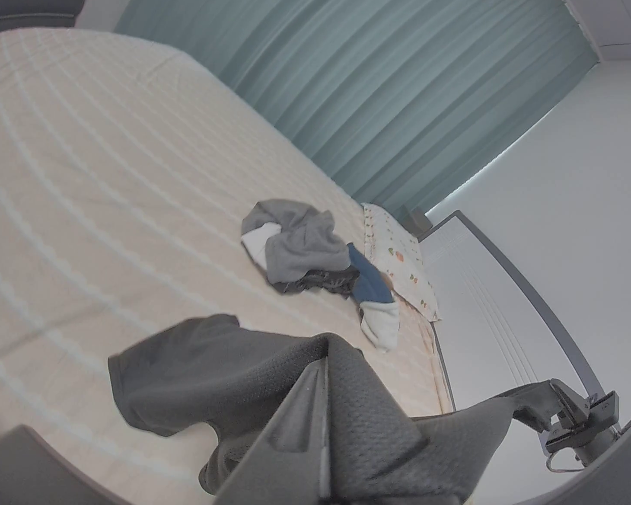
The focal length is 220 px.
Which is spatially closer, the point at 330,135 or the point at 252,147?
the point at 252,147

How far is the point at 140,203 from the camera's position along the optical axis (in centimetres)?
33.2

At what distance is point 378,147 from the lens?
1433 mm

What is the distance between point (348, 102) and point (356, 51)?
1.160 feet

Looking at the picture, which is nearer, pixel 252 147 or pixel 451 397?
pixel 451 397

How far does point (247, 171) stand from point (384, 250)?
0.581 meters

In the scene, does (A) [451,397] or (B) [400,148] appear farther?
(B) [400,148]

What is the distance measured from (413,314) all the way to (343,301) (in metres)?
0.438

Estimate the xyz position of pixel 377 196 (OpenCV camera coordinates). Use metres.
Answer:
(0.473, -0.428, 1.650)

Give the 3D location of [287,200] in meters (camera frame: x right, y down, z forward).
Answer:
(-0.070, -0.125, 0.538)

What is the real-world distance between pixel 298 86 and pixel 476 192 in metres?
1.399

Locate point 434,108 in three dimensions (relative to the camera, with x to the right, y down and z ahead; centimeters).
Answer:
(78.5, -97.2, 122.0)

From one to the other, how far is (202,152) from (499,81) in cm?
187.0

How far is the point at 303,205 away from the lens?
0.542 meters

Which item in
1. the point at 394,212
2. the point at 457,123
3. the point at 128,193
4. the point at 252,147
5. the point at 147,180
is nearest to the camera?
the point at 128,193

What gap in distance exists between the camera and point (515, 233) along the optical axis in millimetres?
807

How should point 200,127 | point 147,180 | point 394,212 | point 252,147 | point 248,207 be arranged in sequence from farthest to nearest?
point 394,212 → point 252,147 → point 200,127 → point 248,207 → point 147,180

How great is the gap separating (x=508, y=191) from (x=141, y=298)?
158.4 centimetres

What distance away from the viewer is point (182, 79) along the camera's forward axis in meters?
0.740

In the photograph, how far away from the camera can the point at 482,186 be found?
1.221 m

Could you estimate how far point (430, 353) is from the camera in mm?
742

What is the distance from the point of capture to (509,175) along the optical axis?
3.454ft

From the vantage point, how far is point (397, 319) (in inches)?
21.25
